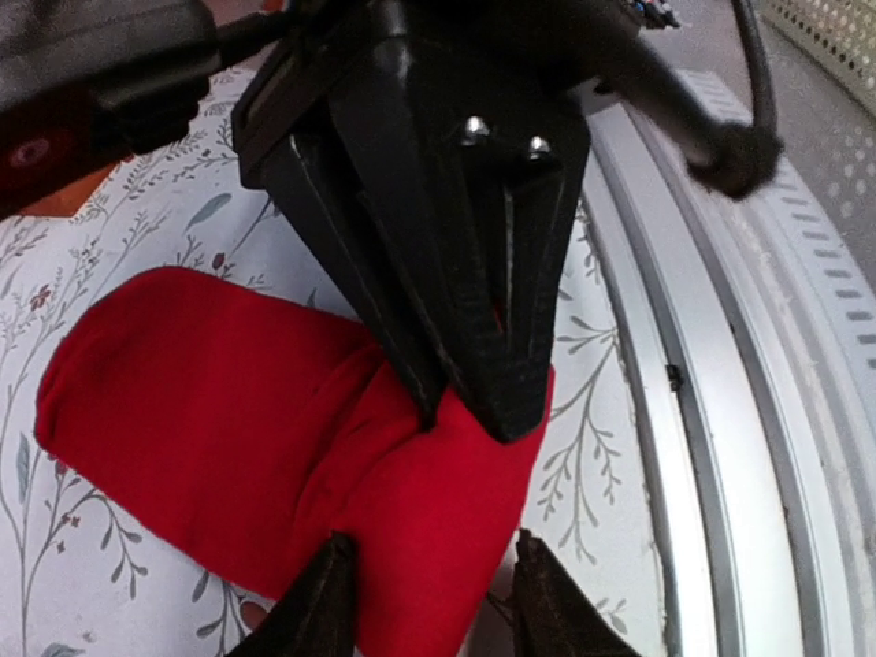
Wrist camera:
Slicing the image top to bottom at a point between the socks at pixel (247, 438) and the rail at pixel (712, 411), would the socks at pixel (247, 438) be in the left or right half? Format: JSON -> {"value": "left"}
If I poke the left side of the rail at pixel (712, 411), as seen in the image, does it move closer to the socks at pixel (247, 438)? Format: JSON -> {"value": "no"}
